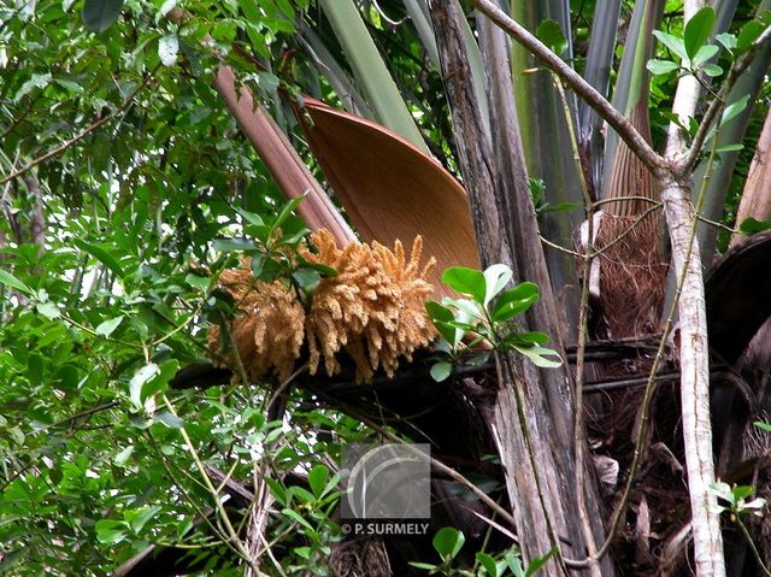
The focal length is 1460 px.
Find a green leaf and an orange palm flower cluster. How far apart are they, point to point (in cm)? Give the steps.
Green leaf: pixel (698, 30), depth ≈ 417.0 cm
Orange palm flower cluster: pixel (334, 313), depth ≈ 457.0 cm
Gap in the image plane ≈ 132.9 cm
Depth gap = 457.0 - 417.0 = 40.0 cm
Distance = √(gap in the image plane² + depth gap²) = √(132.9² + 40.0²) = 138.8 cm
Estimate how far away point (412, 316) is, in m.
4.657
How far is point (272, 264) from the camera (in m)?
4.567
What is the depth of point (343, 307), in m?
4.616
